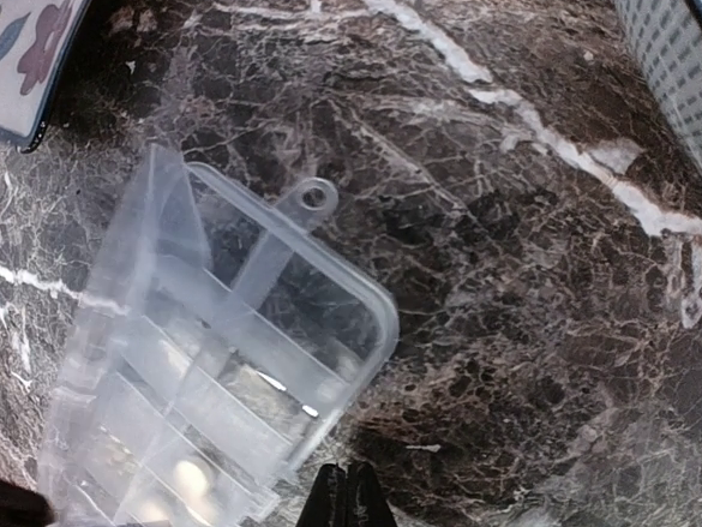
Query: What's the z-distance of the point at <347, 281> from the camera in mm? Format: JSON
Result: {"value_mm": 95}
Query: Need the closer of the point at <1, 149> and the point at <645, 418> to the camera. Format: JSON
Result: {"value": "point at <645, 418>"}
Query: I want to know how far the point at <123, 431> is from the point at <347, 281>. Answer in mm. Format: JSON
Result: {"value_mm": 92}
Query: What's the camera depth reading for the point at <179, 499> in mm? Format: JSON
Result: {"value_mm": 108}
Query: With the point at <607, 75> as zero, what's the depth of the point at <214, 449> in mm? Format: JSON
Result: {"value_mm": 26}
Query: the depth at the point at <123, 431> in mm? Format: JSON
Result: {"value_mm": 113}
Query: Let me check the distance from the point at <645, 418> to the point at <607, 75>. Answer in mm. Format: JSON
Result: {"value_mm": 85}
